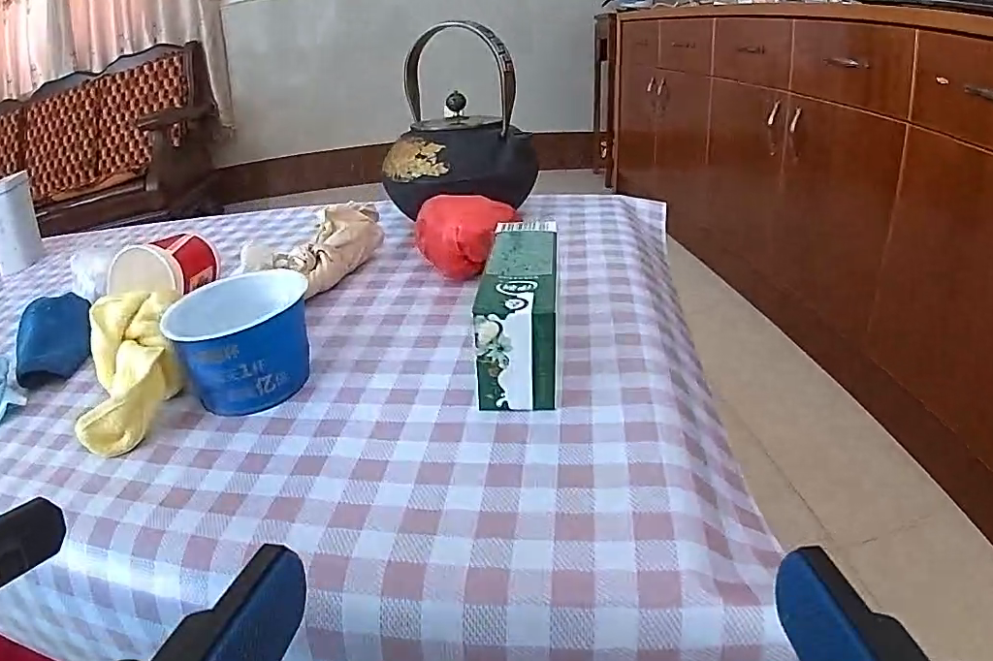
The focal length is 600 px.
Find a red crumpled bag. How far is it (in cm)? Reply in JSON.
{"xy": [461, 235], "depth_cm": 38.0}
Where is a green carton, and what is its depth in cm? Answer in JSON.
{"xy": [519, 320], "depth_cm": 25.3}
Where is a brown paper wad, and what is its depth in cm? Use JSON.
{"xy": [339, 242], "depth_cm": 42.0}
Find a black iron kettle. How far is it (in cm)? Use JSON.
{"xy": [461, 141], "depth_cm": 47.4}
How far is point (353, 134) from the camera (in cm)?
247.3
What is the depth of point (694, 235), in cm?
170.7
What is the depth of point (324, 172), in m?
2.528
